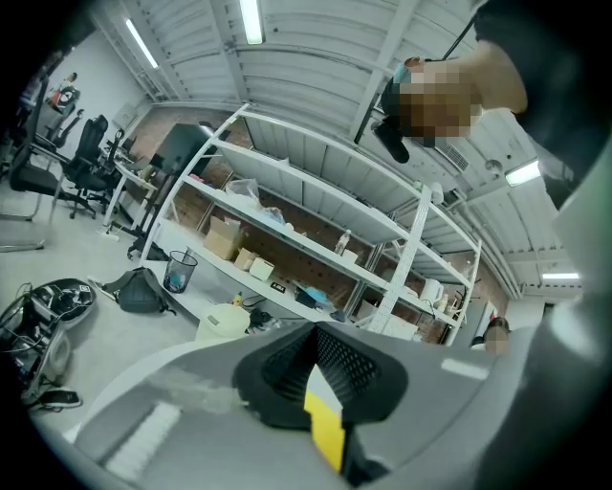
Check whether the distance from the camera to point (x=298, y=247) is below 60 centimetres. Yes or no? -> No
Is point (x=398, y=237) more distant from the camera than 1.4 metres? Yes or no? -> No
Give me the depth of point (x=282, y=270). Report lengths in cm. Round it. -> 150 centimetres
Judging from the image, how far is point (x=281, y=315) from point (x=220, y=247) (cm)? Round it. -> 84 centimetres
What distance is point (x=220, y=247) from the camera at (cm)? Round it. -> 94 centimetres
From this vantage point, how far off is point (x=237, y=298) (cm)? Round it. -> 101 centimetres
